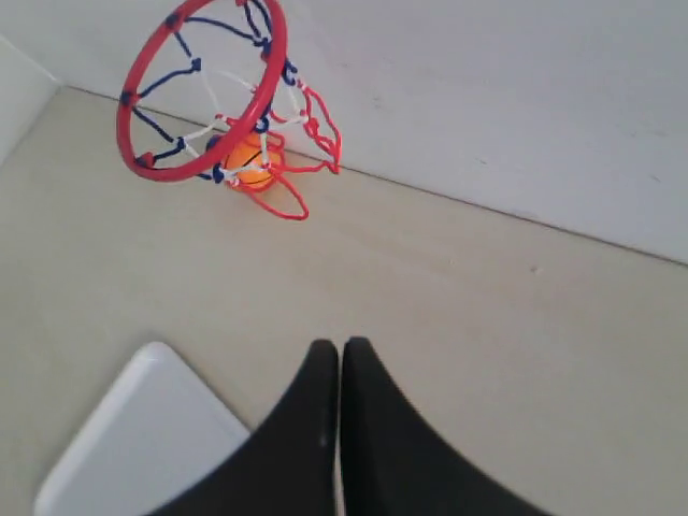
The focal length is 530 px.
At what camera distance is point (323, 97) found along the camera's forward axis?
14.32 inches

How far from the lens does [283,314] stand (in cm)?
44.6

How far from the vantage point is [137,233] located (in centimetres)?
60.4

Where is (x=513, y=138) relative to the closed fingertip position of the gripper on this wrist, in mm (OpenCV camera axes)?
(92, -85, 166)

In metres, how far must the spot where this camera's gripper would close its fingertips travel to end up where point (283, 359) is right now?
0.32

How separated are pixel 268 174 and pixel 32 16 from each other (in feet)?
1.04

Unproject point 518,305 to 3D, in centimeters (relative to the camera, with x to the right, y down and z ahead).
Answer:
(11.6, 4.6, 34.9)

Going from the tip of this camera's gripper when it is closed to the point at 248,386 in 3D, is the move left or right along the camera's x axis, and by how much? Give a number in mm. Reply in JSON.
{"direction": "left", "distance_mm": 75}

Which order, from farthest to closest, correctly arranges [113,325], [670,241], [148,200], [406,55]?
[148,200] > [113,325] > [670,241] > [406,55]

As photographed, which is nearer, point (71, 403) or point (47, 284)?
point (71, 403)

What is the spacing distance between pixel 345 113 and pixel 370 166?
79mm

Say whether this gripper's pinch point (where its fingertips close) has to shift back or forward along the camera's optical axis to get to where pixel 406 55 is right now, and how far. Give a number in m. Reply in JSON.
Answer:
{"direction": "forward", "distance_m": 0.147}

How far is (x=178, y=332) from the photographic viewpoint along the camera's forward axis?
49.8 centimetres

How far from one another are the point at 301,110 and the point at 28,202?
56.8 centimetres

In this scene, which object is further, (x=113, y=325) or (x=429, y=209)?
(x=113, y=325)

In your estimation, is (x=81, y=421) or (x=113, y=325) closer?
(x=81, y=421)

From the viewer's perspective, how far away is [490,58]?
0.774 ft

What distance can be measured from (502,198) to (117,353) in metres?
0.39

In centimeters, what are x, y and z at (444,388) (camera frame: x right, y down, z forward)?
(6.7, 10.0, 34.9)

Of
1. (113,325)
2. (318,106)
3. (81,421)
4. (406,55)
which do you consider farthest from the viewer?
(113,325)

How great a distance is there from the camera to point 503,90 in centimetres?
25.2

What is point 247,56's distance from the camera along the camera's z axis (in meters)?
0.38

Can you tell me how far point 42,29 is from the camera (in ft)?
1.99

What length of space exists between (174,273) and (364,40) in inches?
13.81

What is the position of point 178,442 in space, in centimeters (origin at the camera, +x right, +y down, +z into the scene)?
(-13.4, 16.9, 43.8)

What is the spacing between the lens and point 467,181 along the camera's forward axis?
0.37m

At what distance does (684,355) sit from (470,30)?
21.2 centimetres
